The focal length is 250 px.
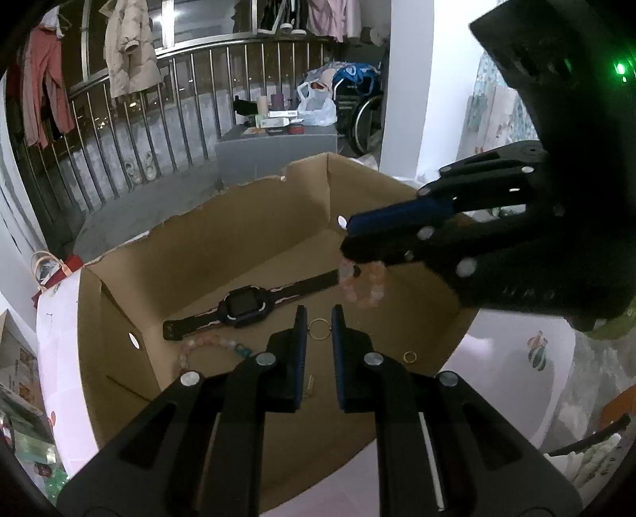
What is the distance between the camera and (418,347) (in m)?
0.21

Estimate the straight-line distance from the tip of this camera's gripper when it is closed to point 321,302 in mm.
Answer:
128

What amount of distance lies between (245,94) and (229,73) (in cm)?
25.1

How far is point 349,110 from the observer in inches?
54.66

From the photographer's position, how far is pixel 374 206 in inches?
10.01

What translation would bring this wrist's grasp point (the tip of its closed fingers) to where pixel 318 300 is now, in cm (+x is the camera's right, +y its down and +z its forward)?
(-0.1, 1.3, 12.8)

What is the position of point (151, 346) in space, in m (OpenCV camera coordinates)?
(-0.179, 0.096, 0.203)

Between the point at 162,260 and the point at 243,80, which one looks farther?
the point at 243,80

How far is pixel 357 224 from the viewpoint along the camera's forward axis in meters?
0.13

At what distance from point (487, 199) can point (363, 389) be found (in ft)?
0.35

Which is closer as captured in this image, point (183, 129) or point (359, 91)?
point (359, 91)

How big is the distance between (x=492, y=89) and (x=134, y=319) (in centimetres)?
161.8

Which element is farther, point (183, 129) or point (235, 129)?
point (183, 129)

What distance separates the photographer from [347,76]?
120.1 centimetres

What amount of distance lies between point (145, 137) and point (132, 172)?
1.041ft

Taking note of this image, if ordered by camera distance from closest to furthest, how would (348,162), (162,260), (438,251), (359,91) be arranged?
1. (438,251)
2. (162,260)
3. (348,162)
4. (359,91)

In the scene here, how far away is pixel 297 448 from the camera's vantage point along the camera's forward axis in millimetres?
150

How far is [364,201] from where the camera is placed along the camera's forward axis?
26.5cm

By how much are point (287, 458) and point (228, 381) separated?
145 mm

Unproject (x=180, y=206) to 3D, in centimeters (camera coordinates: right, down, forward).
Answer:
(-87.6, -31.1, 134.4)

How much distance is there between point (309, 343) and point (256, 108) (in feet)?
4.41

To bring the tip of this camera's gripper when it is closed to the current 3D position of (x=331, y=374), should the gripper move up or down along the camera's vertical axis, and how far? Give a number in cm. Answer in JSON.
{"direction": "down", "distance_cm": 7.2}

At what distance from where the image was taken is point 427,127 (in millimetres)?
1028

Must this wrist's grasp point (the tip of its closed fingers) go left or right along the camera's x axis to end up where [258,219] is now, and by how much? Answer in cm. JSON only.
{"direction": "left", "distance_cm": 6.3}

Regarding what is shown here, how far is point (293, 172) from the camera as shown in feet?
0.82

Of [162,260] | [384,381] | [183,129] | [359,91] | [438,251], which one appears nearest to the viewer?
[384,381]

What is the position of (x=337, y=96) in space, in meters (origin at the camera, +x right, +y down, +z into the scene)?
(0.115, -1.006, 1.305)
